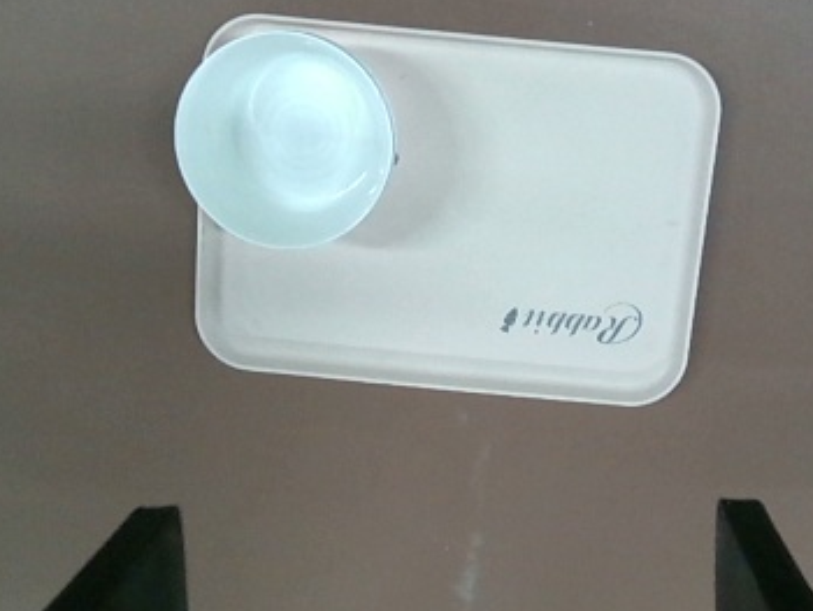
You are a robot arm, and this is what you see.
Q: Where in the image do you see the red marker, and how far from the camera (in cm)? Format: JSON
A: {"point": null, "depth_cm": null}
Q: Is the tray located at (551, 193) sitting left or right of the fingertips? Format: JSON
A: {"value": "right"}
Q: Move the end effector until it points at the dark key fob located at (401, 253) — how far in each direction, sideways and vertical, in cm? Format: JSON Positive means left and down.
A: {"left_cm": null, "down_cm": null}
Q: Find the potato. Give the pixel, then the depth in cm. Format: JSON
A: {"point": null, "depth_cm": null}
